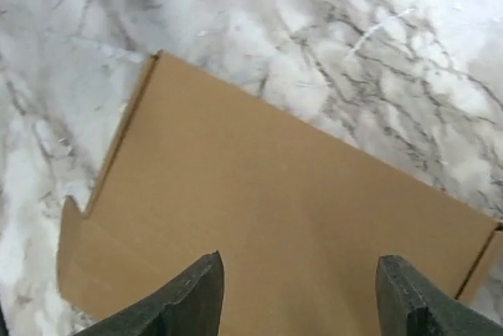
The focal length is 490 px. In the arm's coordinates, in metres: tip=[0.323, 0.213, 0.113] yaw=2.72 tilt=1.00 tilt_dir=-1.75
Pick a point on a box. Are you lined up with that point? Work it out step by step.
Box: pixel (210, 169)
Spot straight below the gripper: (345, 256)
Gap right in the picture: about -0.063 m
Gap up in the picture: about 0.038 m
Picture right, in the arm's axes = (cos(yaw), sin(yaw)) = (cos(2.72), sin(2.72)) = (-0.912, 0.409)
Picture up, in the arm's axes = (-sin(yaw), cos(yaw)) = (-0.409, -0.912)
Move = gap right * picture right + gap up * picture up = -0.063 * (-0.912, 0.409) + 0.038 * (-0.409, -0.912) = (0.042, -0.060) m
Goal = tip + move = (0.323, 0.213) + (0.042, -0.060) = (0.365, 0.153) m
Distance to move = sqrt(0.042^2 + (-0.060)^2) = 0.073 m
Lined up (within 0.02 m)? 0.073 >= 0.02, so no
